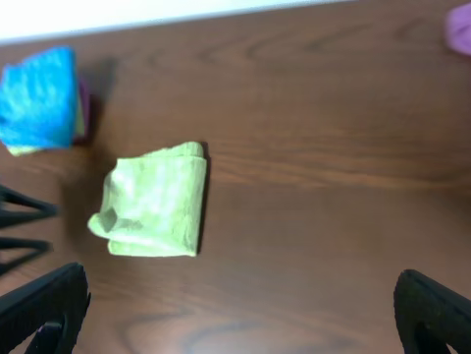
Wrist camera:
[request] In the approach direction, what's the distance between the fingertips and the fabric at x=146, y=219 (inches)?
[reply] The fabric at x=146, y=219: 12.4 inches.
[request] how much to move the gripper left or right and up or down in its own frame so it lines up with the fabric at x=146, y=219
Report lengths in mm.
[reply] Go 133 millimetres left and 174 millimetres down.
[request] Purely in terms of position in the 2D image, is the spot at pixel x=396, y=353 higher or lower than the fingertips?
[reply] The spot at pixel x=396, y=353 is lower in the 2D image.
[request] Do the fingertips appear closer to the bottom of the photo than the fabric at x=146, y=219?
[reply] Yes.
